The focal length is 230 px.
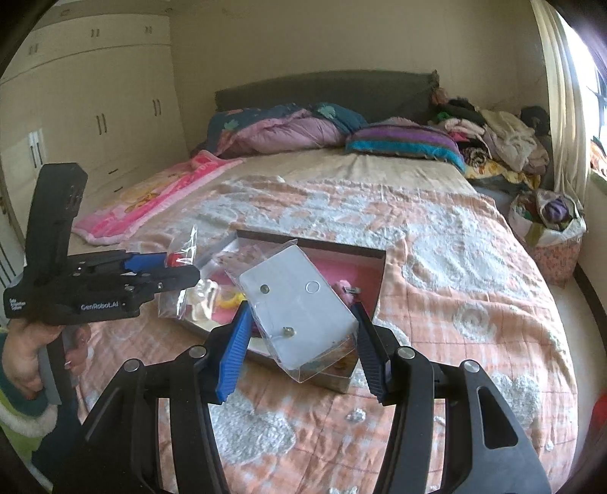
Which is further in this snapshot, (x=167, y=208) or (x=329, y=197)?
(x=167, y=208)

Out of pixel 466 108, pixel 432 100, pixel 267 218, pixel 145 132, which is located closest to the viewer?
pixel 267 218

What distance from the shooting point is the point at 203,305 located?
12.16 inches

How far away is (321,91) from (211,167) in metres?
1.324

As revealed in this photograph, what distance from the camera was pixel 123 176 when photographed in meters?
1.835

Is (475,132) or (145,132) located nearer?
(475,132)

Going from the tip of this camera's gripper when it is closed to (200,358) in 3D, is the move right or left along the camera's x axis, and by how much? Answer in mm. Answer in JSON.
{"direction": "left", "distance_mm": 36}

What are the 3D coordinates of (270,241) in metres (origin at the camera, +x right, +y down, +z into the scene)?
(-0.061, -0.015, 0.449)

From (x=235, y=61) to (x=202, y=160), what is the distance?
1.595m

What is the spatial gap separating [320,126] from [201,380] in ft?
4.530

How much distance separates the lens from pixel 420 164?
0.930m

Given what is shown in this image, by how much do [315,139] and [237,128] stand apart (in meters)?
0.480

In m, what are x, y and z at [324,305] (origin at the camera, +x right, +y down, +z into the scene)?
(0.012, 0.029, 0.118)

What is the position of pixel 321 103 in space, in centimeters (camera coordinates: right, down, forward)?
(12.2, -88.8, 122.2)

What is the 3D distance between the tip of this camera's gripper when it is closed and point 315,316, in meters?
0.015

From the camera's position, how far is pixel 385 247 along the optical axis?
42.7cm

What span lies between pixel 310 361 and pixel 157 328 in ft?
1.033

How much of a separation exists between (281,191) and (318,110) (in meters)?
0.815

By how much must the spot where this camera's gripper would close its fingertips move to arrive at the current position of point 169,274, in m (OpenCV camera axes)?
(-0.102, -0.018, 0.027)

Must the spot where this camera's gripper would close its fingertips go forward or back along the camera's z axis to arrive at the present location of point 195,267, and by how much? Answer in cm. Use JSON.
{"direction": "forward", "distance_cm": 4.8}

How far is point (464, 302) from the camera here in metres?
0.269

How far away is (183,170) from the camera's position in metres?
1.280

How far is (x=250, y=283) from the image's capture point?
0.135m

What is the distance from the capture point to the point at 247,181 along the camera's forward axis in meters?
0.837

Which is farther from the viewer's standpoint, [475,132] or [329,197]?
[475,132]

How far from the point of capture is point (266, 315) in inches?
4.75

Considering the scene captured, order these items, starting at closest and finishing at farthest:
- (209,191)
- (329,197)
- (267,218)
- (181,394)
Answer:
(181,394), (267,218), (329,197), (209,191)
